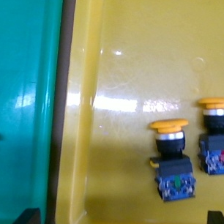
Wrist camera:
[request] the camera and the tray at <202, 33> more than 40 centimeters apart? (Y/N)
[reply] N
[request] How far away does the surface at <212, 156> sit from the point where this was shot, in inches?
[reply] About 10.7 inches.
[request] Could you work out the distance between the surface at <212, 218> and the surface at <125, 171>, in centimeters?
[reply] I get 16.9 centimeters.
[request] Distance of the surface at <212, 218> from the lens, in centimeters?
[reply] 13.1 centimeters, roughly.
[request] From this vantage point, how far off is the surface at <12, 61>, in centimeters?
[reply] The depth is 29.8 centimeters.
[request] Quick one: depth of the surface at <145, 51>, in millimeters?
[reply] Close to 301 millimeters.
